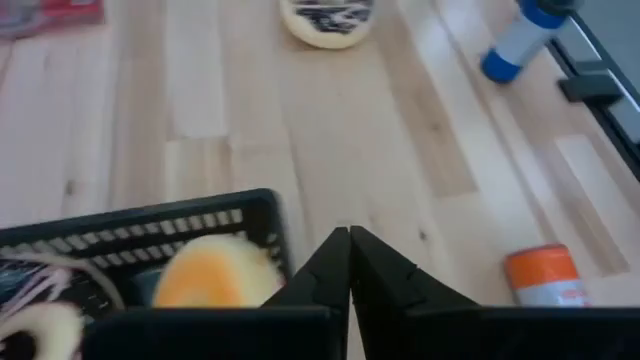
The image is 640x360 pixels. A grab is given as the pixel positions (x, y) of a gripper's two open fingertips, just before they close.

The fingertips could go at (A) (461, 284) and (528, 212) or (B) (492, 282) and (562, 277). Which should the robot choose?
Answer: B

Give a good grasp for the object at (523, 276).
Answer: [[485, 312], [555, 239]]

